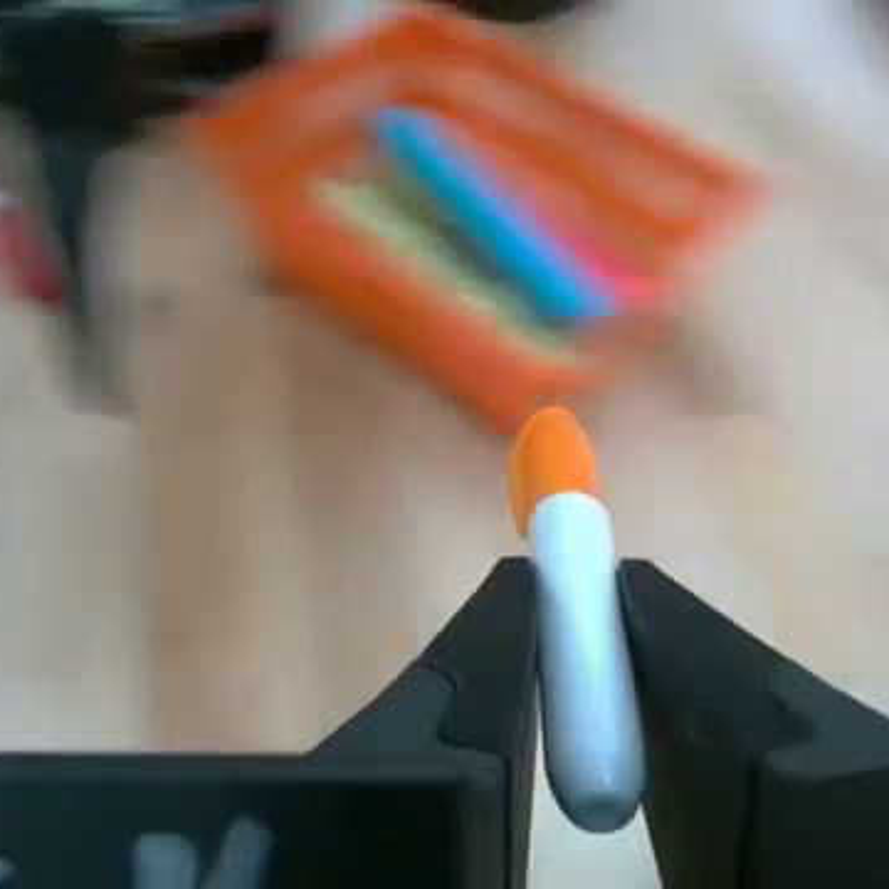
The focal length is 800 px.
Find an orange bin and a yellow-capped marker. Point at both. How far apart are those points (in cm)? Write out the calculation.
Orange bin: pixel (640, 193), depth ≈ 28.2 cm
Yellow-capped marker: pixel (559, 509), depth ≈ 11.0 cm
Offset across the image ≈ 10.7 cm
Depth offset = 28.2 - 11.0 = 17.2 cm
Total distance = √(offset across the image² + depth offset²) = √(10.7² + 17.2²) = 20.3 cm
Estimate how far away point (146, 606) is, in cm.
22.5
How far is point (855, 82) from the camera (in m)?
0.393
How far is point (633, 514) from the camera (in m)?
0.253
